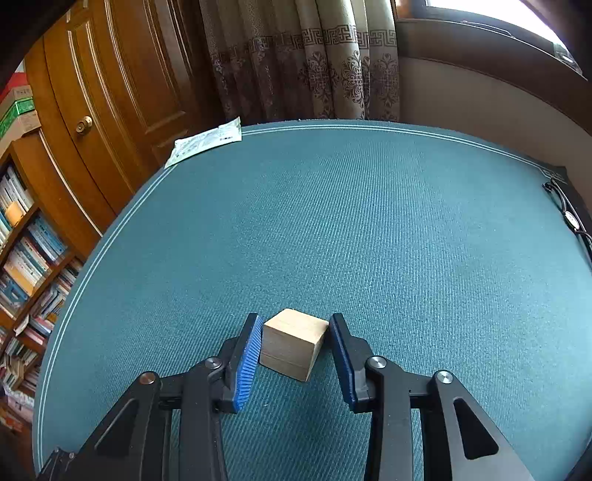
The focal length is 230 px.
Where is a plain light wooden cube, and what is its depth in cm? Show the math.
Location: (292, 335)
Edges: (262, 333), (318, 352)
Span in the image = sqrt((318 - 262)^2 + (352 - 333)^2) = 59 px
Real span: about 3.0 cm
Depth = focal length * real span / span in the image = 230 * 3.0 / 59 = 11.7 cm
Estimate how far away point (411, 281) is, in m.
0.14
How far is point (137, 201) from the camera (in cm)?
27.6
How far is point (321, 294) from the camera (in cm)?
14.2
